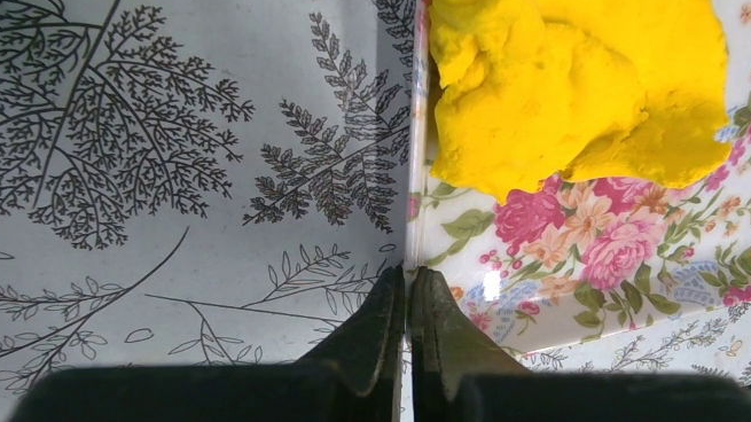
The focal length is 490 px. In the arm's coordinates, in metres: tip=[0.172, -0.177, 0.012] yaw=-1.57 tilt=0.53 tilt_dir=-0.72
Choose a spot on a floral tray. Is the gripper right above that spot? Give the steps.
Floral tray: at (603, 255)
Spot straight below the gripper: (410, 274)
Error right in the picture ≈ 0.073 m
Error up in the picture ≈ -0.008 m, ignoring height (the point only appears above the landing spot because of the viewpoint)
Picture right, in the arm's axes = (cos(yaw), sin(yaw)) = (cos(-1.57), sin(-1.57)) = (0.001, -1.000)
Picture up, in the arm's axes = (-sin(yaw), cos(yaw)) = (1.000, 0.001)
Move = error right · picture right + error up · picture up = 0.073 · (0.001, -1.000) + (-0.008) · (1.000, 0.001) = (-0.008, -0.073) m
Target = tip + move = (0.172, -0.177) + (-0.008, -0.073) = (0.164, -0.250) m
Distance to move = √((-0.008)² + (-0.073)²) = 0.073 m
Lined up (within 0.02 m)? 0.073 ≥ 0.02, so no
